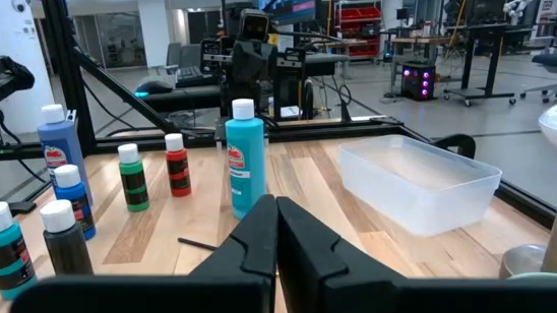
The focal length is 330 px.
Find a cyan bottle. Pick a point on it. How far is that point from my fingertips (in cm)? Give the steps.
Where the fingertips would meet: at (276, 208), depth ≈ 10.9 cm
Cyan bottle: at (246, 146), depth ≈ 40.7 cm
Ahead = object depth − fingertip depth = 40.7 − 10.9 = 29.8 cm
Right of the fingertips ≈ -0.8 cm
Down from the fingertips ≈ -2.6 cm
Distance = √(ahead² + right² + down²) = √(29.8² + (-0.8)² + (-2.6)²) = 29.9 cm
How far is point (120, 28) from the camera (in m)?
4.320
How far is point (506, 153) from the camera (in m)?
2.792
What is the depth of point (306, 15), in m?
1.013
